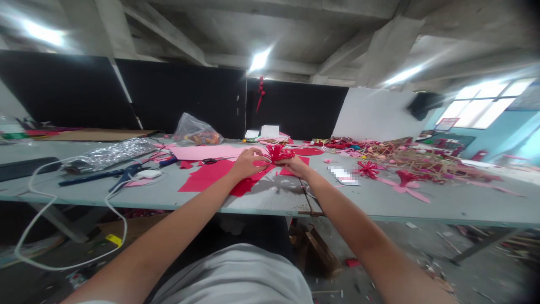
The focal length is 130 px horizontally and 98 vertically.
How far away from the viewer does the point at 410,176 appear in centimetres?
52.5

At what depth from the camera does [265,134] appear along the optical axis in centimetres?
111.6

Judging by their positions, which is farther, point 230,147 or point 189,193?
point 230,147

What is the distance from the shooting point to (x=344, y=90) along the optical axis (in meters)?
1.032

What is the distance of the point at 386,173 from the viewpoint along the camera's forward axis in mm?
652

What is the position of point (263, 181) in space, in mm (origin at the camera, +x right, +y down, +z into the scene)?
(-34, 138, 479)

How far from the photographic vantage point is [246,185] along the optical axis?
17.70 inches

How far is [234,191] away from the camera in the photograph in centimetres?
41.1

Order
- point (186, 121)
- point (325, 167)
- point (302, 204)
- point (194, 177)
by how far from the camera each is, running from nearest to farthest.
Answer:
point (302, 204)
point (194, 177)
point (325, 167)
point (186, 121)

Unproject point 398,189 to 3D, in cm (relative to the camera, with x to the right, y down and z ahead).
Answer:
(48.5, 18.8, 50.9)

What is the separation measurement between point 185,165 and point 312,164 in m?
0.587

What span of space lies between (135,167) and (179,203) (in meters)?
0.312

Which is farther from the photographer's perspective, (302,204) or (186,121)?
(186,121)

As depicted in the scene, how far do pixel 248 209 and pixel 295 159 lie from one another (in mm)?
243

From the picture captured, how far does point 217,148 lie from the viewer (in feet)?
2.591

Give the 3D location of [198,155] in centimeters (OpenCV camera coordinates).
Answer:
(-35.9, 1.3, 64.5)

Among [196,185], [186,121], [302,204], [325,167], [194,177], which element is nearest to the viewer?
[302,204]

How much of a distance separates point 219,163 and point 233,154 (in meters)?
0.132

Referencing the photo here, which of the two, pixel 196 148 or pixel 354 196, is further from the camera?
pixel 196 148

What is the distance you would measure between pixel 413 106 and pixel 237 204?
5.407 ft

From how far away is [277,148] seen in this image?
0.454 metres

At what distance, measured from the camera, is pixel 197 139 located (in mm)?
832

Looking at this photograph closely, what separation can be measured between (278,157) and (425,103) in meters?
1.462
